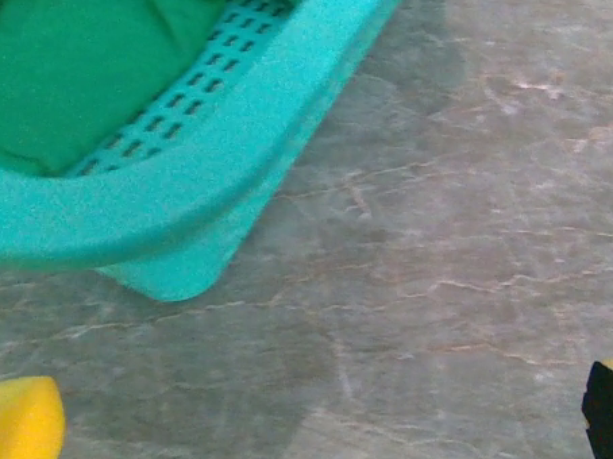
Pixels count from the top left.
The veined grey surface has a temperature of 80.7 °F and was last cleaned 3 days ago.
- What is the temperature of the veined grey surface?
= The veined grey surface is at 80.7 °F.
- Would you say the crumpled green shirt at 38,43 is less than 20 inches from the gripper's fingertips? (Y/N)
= Y
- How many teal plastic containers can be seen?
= Just one
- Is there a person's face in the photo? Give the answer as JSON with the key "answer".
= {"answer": "no"}
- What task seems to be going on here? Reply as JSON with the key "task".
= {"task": "handling cloth in a laundry basket"}
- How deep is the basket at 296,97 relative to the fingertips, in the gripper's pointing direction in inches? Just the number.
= 0.5
